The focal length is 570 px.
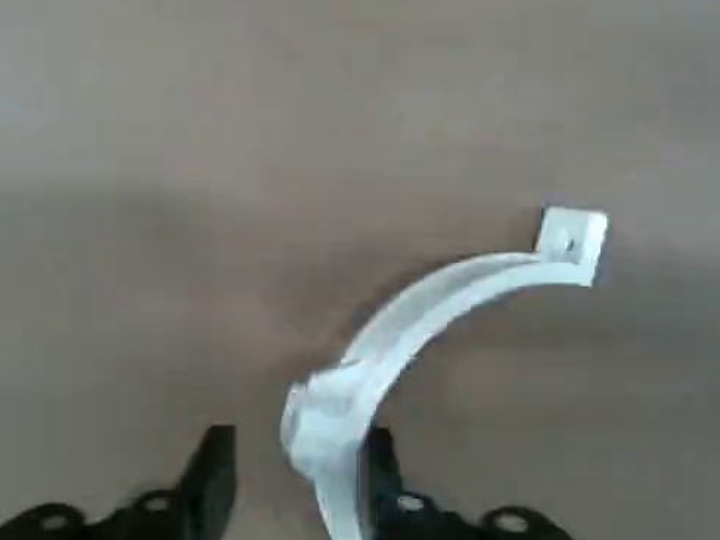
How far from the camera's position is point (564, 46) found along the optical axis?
17.8cm

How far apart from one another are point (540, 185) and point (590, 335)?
5.3cm

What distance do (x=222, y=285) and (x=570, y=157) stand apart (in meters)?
0.116

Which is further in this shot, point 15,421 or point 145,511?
point 15,421

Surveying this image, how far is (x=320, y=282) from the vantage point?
0.178 metres

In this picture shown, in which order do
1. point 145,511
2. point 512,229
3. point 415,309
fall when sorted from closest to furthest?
point 145,511, point 415,309, point 512,229

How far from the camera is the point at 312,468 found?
0.150m

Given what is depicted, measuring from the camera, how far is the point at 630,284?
191mm

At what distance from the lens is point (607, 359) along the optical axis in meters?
0.194

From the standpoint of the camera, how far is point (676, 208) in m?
0.189

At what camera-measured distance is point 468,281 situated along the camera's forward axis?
167 millimetres

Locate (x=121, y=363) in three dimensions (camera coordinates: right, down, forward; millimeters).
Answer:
(-74, 29, 173)

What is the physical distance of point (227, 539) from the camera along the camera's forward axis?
186mm

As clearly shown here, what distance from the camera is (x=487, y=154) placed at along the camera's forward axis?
179 mm

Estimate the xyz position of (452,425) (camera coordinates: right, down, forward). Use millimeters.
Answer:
(30, 51, 190)

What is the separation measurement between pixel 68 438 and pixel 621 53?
0.210 m

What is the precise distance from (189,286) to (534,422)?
0.121 m

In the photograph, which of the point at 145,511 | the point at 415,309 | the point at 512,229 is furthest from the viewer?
the point at 512,229

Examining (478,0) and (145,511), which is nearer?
(145,511)

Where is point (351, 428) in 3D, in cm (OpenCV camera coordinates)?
(-0.2, 4.1, 14.8)

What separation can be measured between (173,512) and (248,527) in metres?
0.092

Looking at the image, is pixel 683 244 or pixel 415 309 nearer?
pixel 415 309

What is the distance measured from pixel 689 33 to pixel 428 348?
128 mm
